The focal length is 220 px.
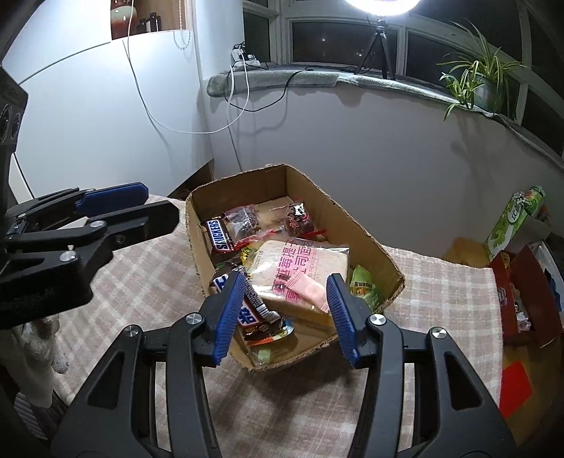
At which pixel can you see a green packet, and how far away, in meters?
[365,285], 0.209 meters

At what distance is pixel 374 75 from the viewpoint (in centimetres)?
52.6

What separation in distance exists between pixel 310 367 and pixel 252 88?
67.1 cm

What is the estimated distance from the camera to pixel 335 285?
104 mm

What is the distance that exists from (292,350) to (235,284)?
132mm

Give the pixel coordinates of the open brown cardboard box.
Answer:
(366,242)

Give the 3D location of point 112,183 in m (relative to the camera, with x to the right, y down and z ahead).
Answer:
(-0.435, -0.100, 0.421)

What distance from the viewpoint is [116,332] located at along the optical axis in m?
0.189

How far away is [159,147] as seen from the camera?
21.35 inches

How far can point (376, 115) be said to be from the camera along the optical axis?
488 millimetres

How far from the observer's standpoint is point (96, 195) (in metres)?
0.108

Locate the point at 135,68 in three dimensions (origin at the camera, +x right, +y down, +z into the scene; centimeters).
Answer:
(-38.1, -39.9, 35.5)

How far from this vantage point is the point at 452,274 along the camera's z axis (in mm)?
235

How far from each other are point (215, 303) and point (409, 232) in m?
0.746

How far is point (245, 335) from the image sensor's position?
6.88 inches

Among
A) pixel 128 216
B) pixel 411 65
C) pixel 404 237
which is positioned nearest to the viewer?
pixel 128 216

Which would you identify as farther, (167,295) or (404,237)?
(404,237)

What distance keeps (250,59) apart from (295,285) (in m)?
0.809

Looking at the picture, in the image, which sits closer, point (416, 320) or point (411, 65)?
point (416, 320)

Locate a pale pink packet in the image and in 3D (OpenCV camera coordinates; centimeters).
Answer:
[308,294], at (2.4, 6.7, 19.5)
